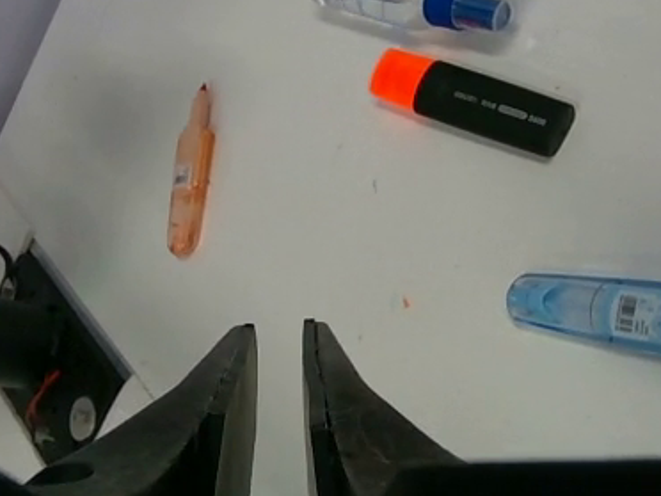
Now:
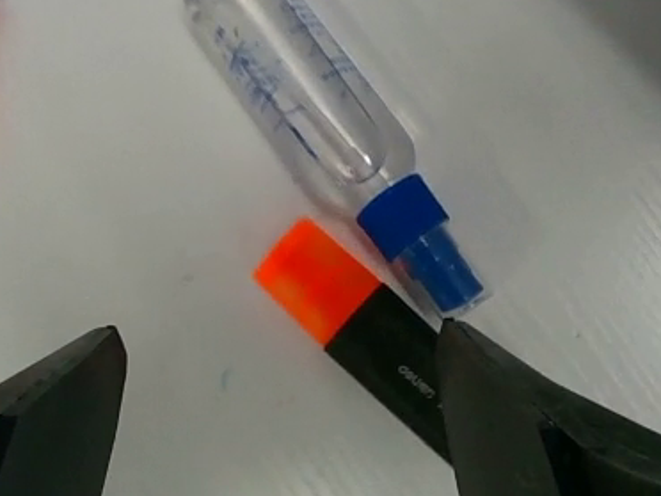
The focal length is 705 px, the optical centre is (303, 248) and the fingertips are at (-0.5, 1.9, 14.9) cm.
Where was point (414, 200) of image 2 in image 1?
out of view
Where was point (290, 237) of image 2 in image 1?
[382, 65]
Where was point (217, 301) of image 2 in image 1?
[360, 143]
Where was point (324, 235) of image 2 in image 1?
[399, 51]
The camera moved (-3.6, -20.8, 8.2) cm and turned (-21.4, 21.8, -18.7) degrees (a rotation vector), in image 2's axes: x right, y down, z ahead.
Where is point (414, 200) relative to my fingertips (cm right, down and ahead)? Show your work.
Same point in image 1: out of view, so can't triangulate
Depth by eye: about 19.3 cm
Right of the camera = (x - centre x) * depth / focal length = (414 - 303) * 19.3 / 705 = 3.0 cm
Down from the camera = (y - centre y) * depth / focal length = (200 - 248) * 19.3 / 705 = -1.3 cm
Offset = (right, down, depth) - fingertips = (3.0, -1.3, 19.3) - (-0.5, 1.9, 14.9) = (3.5, -3.2, 4.4) cm
Between the fingers? no
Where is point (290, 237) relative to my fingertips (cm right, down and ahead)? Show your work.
Same point in image 1: (382, 65)
Lens distortion: small
Corrected for the turn = (382, 65) rotated by (21.4, -21.8, 18.7) degrees = (217, -269)
Disparity in y = -269 - 237 = -506 px
Pixels from centre = -269 - 248 = -517 px
Depth = (focal length * move down - pixels from centre * move ahead) / disparity = (705 * (-20.8) - (-517) * 8.2) / (-506) = (-14664 - (-4239.4)) / (-506) = -10424.6 / (-506) = 20.6 cm
Right of the camera = (x - centre x) * depth / focal length = (290 - 303) * 20.6 / 705 = -0.4 cm
Down from the camera = (y - centre y) * depth / focal length = (237 - 248) * 20.6 / 705 = -0.3 cm
Offset = (right, down, depth) - fingertips = (-0.4, -0.3, 20.6) - (-0.5, 1.9, 14.9) = (0.1, -2.2, 5.7) cm
Between the fingers? no
